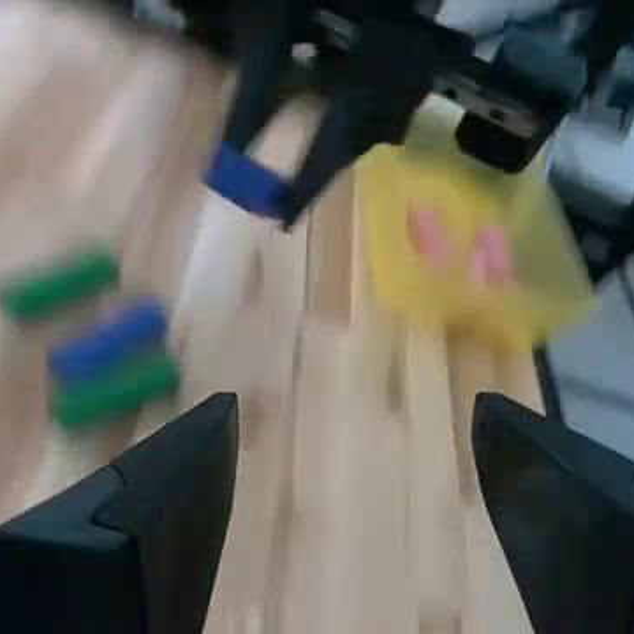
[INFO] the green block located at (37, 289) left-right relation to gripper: left
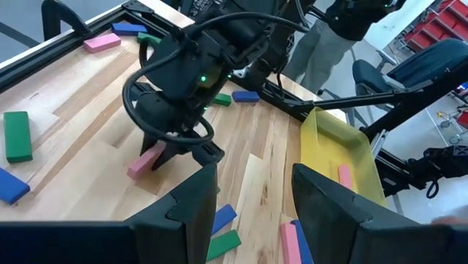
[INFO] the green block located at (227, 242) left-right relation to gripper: left
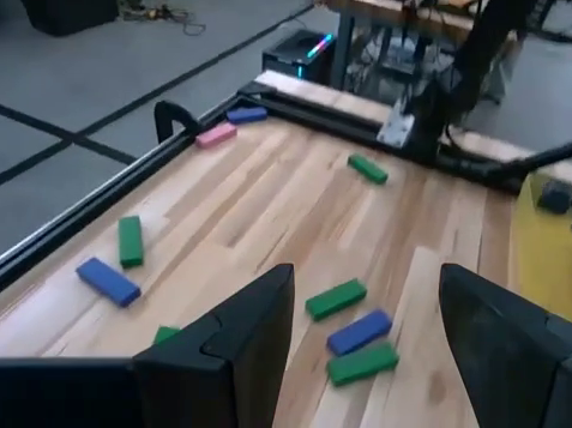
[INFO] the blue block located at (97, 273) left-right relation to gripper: left
